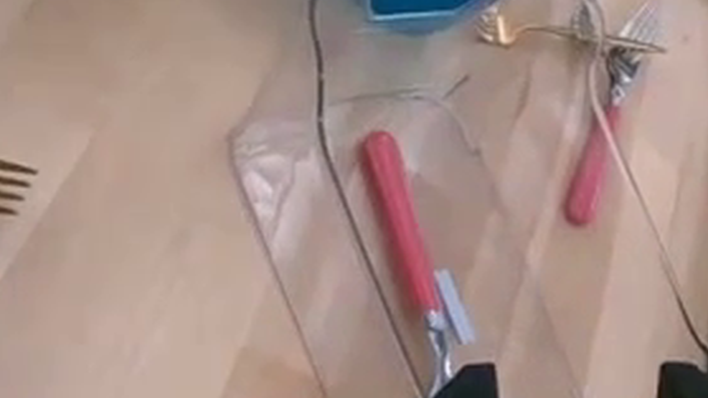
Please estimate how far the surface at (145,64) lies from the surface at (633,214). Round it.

It comes to 31 centimetres.

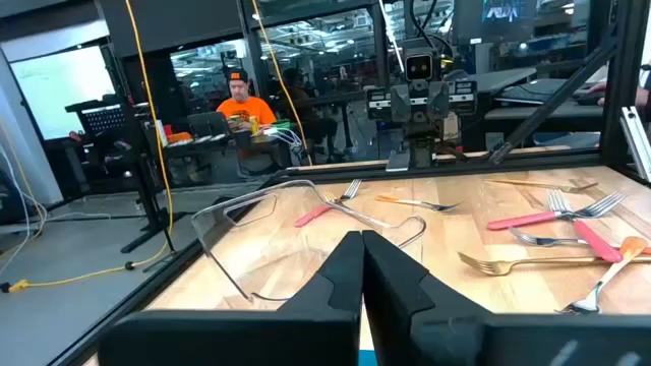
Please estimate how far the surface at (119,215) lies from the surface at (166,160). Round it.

It comes to 182 centimetres.

